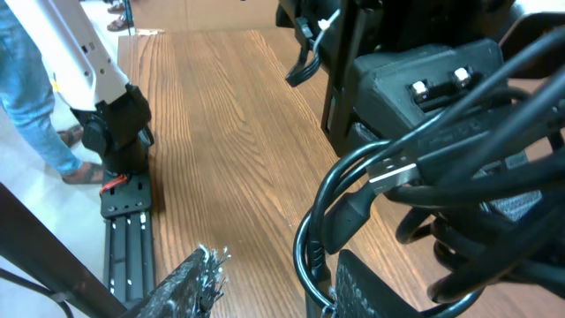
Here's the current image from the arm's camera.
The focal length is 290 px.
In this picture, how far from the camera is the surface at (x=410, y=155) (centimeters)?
Its depth is about 10.4 cm.
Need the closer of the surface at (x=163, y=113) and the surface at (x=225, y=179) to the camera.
The surface at (x=225, y=179) is nearer.
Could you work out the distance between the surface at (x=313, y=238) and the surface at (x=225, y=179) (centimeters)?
About 40.8 cm apart.
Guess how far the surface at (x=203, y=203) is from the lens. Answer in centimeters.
Roughly 47.5 cm.
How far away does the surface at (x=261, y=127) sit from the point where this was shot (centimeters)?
Maybe 62.3 cm.
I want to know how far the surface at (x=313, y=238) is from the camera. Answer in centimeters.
It's roughly 12.3 cm from the lens.
